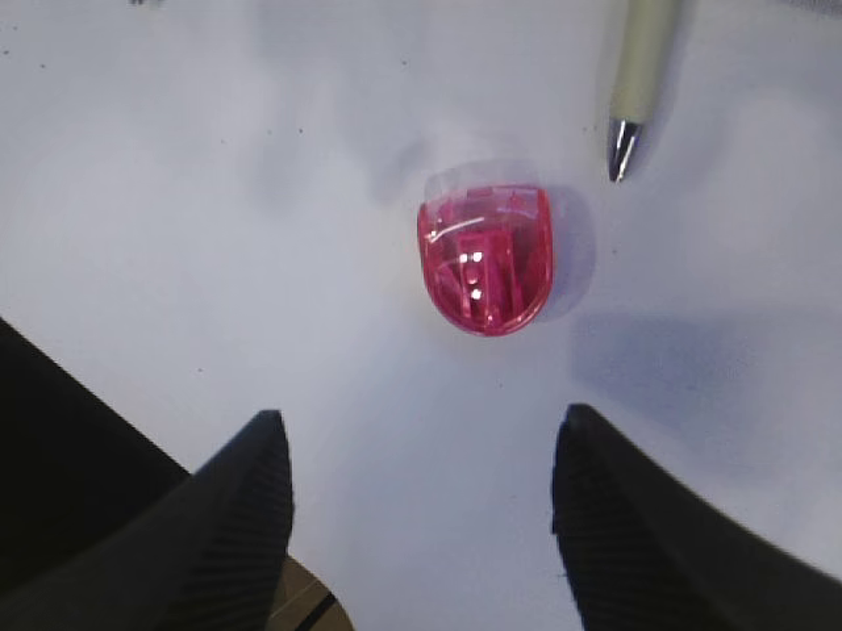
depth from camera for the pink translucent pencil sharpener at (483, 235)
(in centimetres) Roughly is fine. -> 17 centimetres
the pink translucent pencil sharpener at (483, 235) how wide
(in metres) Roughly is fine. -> 0.04 metres
